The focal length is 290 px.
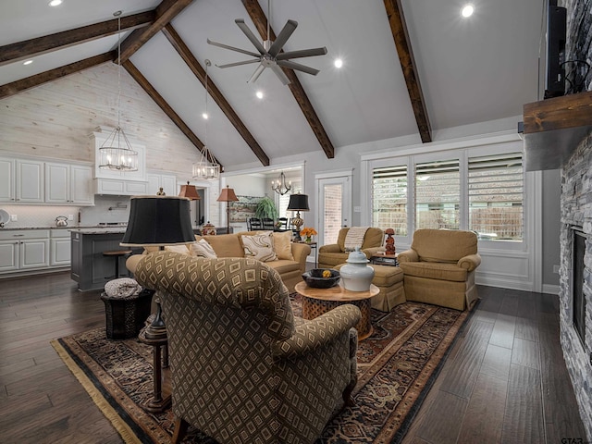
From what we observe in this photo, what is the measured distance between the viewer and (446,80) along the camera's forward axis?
448 centimetres

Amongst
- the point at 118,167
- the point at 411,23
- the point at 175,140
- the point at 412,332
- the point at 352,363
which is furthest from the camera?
the point at 175,140

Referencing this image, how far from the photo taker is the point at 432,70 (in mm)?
4418

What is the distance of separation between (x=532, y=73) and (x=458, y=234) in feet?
7.97

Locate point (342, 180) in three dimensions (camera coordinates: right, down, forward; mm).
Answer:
(1056, -931, 6547)

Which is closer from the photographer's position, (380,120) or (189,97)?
(380,120)

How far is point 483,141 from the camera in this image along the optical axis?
4.77 metres

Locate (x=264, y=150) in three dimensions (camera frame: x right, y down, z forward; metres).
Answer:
(-0.86, -1.93, 7.78)

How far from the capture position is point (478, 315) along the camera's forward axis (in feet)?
10.9

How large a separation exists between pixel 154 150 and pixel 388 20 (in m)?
6.39

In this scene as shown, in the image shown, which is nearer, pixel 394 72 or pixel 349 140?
pixel 394 72

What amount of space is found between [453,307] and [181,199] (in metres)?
3.33

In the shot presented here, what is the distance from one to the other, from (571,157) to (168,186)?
7.99m

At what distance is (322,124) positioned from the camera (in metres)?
6.17

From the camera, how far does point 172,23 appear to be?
5547 millimetres

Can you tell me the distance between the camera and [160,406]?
167 cm

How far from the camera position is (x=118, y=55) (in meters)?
6.55

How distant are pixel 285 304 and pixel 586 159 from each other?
1.86 m

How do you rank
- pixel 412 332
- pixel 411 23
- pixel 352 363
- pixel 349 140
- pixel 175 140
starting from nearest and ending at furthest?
pixel 352 363 → pixel 412 332 → pixel 411 23 → pixel 349 140 → pixel 175 140

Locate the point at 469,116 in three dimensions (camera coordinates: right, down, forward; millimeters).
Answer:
(2909, -1777, 4855)

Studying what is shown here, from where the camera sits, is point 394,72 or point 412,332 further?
point 394,72

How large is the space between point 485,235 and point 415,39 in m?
3.25

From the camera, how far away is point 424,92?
4758 mm
